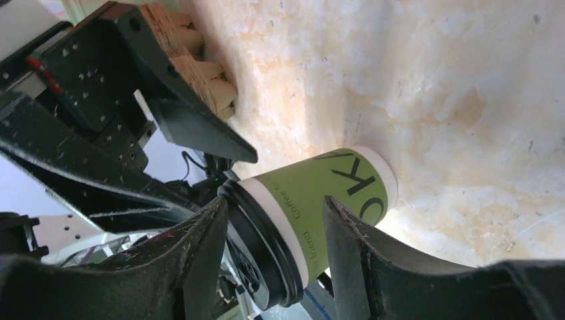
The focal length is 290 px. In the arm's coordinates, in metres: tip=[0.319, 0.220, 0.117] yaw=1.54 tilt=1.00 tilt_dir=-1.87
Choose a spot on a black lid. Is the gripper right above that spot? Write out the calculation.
Black lid: pixel (265, 267)
Going straight down, the gripper lands at: (402, 142)
Offset right in the picture ≈ 0.011 m, after correcting for the viewing angle (in raw pixels, the point is left of the landing spot)
Offset up in the picture ≈ -0.034 m
Picture right, in the arm's axes = (cos(yaw), sin(yaw)) = (cos(1.54), sin(1.54)) = (0.031, 1.000)
Picture up, in the arm's axes = (-sin(yaw), cos(yaw)) = (-1.000, 0.031)
Move = offset right × picture right + offset up × picture up = 0.011 × (0.031, 1.000) + (-0.034) × (-1.000, 0.031) = (0.034, 0.010) m
New position = tip + move = (0.319, 0.220) + (0.034, 0.010) = (0.353, 0.230) m
Distance to move = √(0.034² + 0.010²) = 0.035 m
Lined up (within 0.02 m)? 0.035 ≥ 0.02, so no
